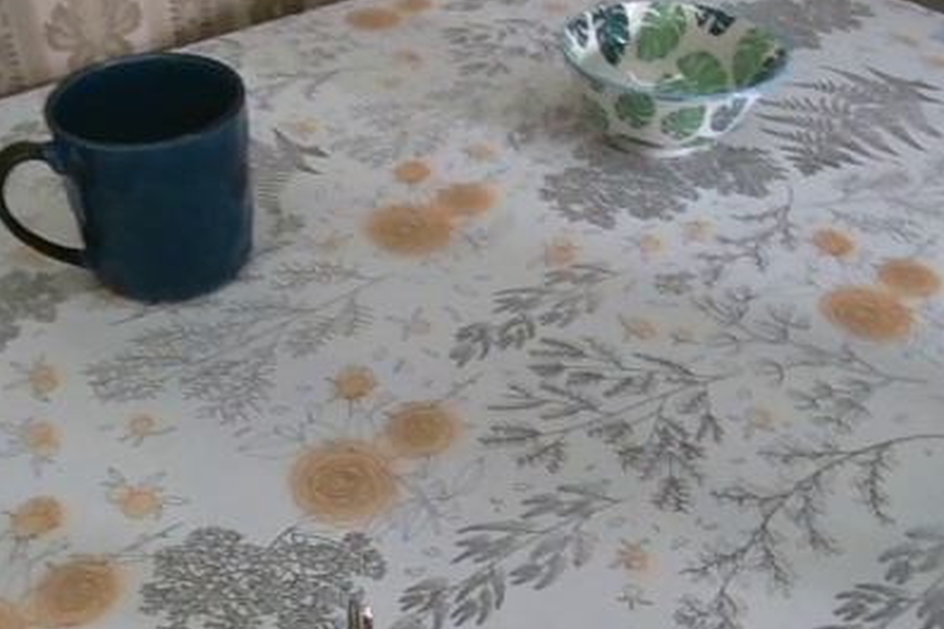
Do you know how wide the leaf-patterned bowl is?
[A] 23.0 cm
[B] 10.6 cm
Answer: B
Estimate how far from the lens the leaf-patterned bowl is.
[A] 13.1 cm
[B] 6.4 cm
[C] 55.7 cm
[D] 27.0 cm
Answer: C
